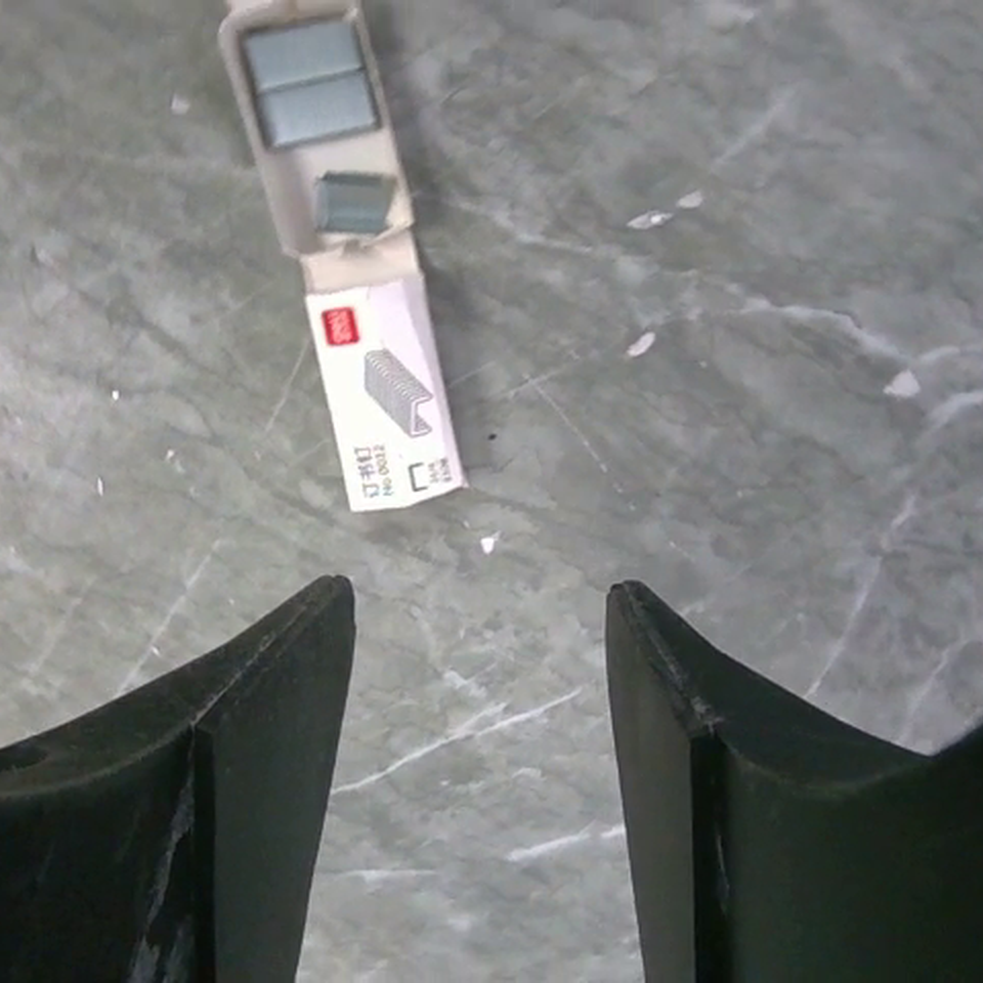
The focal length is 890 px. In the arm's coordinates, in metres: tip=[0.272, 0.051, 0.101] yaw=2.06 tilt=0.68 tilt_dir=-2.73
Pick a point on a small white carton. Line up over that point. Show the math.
Small white carton: pixel (295, 46)
Spot straight below the gripper: (471, 488)
Offset right in the picture ≈ -0.041 m
Offset up in the picture ≈ 0.110 m
Picture right, in the arm's axes = (cos(yaw), sin(yaw)) = (cos(2.06), sin(2.06)) = (-0.470, 0.883)
Picture up, in the arm's axes = (-sin(yaw), cos(yaw)) = (-0.883, -0.470)
Move = offset right × picture right + offset up × picture up = -0.041 × (-0.470, 0.883) + 0.110 × (-0.883, -0.470) = (-0.078, -0.088) m
Target = tip + move = (0.272, 0.051) + (-0.078, -0.088) = (0.194, -0.037) m
Distance to move = √((-0.078)² + (-0.088)²) = 0.118 m
Lined up already (within 0.02 m)? 0.118 ≥ 0.02, so no
